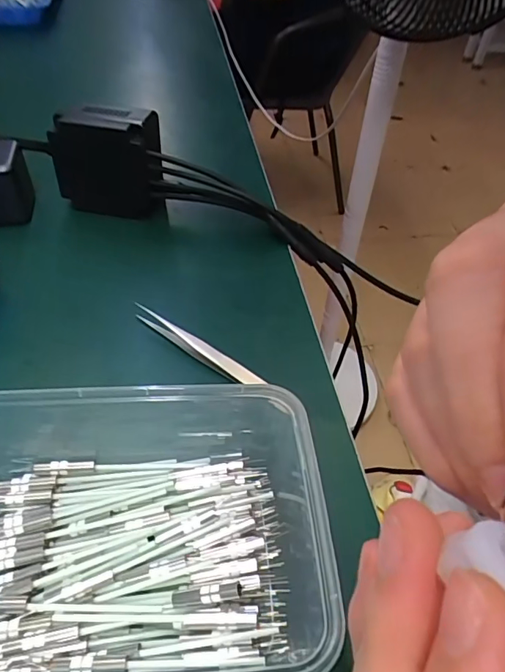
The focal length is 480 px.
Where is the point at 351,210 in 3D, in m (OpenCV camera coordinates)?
(0.168, -0.213, 0.822)

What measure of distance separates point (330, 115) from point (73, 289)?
1.794 m

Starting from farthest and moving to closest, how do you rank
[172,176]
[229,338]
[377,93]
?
[377,93] → [172,176] → [229,338]

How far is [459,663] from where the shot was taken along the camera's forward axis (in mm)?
66

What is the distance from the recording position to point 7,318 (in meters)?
0.329

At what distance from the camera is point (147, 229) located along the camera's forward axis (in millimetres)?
410

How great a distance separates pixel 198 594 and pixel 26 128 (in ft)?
3.419

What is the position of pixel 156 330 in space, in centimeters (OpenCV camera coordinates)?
(-6.5, -0.4, 32.4)

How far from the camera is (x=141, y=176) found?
1.279ft

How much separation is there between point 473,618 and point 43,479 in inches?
8.12

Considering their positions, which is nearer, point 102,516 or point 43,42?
point 102,516

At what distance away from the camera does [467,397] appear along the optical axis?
0.089 meters

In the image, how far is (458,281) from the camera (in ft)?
0.305

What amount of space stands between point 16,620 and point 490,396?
197 millimetres

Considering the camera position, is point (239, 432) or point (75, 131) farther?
point (75, 131)

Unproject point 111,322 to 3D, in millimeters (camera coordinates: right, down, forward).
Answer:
(-101, -10, 342)

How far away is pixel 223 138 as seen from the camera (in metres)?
0.547

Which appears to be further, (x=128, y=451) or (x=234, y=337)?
(x=234, y=337)

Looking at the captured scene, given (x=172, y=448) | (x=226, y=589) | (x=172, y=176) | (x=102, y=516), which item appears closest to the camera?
(x=226, y=589)

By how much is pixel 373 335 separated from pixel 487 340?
1.294 meters

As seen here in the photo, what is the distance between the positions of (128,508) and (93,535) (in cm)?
1.9

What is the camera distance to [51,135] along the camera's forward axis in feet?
1.247

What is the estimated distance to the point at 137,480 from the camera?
22.9 cm
